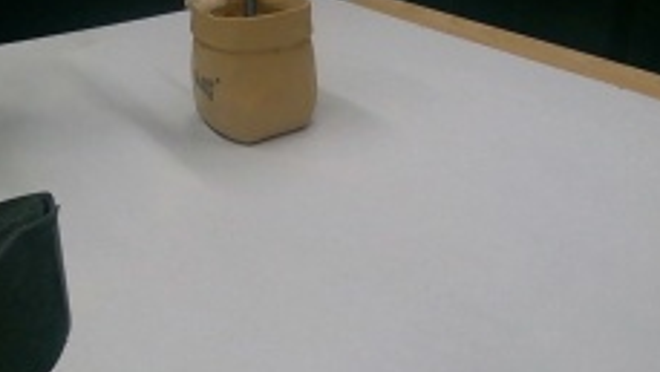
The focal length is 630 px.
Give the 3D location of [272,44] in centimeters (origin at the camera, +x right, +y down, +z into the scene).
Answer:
(-3.2, -7.9, 34.8)

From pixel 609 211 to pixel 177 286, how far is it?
207 millimetres

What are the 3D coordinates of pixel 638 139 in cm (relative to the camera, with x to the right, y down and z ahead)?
(18.1, -2.7, 37.2)

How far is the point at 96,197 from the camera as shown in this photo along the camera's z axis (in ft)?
1.06

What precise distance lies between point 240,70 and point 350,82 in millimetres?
126

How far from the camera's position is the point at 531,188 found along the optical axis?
0.33 m

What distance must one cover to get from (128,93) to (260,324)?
0.877 ft

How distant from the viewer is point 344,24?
59.1cm

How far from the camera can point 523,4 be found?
60.58 inches

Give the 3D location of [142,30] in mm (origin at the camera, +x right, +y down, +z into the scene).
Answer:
(-179, -149, 588)

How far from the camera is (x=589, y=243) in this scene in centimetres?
28.6

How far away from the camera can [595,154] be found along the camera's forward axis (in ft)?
1.18

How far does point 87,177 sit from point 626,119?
328 millimetres

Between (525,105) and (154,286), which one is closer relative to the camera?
(154,286)

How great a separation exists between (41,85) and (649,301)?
16.74 inches

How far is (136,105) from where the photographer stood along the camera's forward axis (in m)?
0.43

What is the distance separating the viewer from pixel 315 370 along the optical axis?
0.728 feet

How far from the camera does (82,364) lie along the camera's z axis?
8.83 inches

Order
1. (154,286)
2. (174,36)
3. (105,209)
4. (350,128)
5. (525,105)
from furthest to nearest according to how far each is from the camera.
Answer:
1. (174,36)
2. (525,105)
3. (350,128)
4. (105,209)
5. (154,286)

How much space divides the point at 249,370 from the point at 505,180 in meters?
0.18

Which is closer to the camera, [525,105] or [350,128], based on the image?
[350,128]

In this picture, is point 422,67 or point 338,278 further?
point 422,67

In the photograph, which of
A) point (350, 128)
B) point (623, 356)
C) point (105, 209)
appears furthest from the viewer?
point (350, 128)
